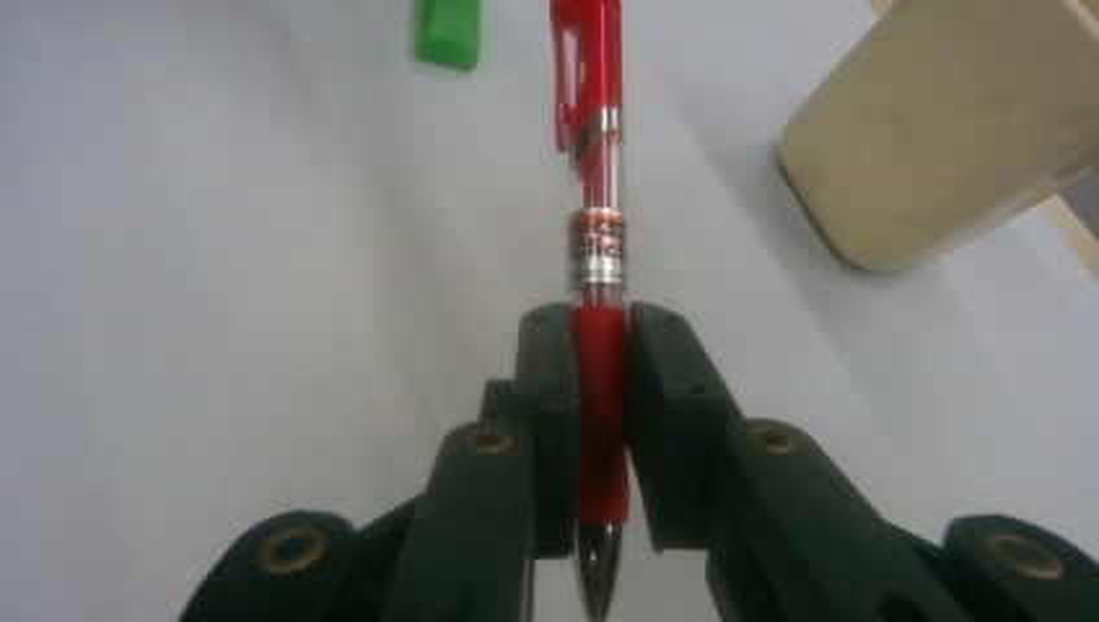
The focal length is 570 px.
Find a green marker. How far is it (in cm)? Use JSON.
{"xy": [447, 34], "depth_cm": 21.3}
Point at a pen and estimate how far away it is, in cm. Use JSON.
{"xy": [584, 110], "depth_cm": 9.7}
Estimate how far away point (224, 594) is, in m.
0.050
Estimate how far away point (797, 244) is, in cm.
24.7
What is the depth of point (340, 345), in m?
0.160
